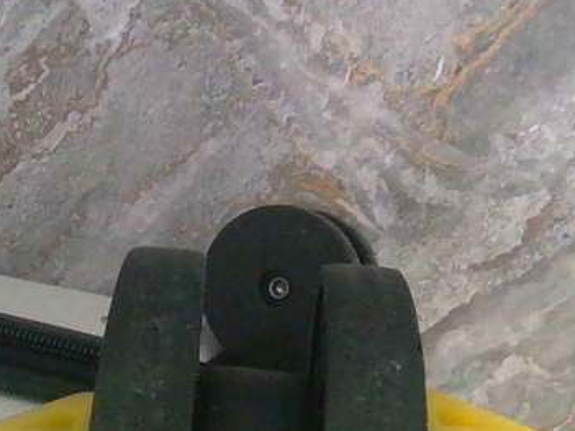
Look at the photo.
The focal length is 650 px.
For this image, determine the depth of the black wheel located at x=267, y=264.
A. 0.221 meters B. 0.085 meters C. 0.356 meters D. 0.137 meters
A

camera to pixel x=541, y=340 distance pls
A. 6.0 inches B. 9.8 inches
B

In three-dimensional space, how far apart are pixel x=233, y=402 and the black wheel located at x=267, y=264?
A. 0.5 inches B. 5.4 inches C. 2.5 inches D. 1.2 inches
B

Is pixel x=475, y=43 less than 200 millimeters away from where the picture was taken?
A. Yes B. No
B

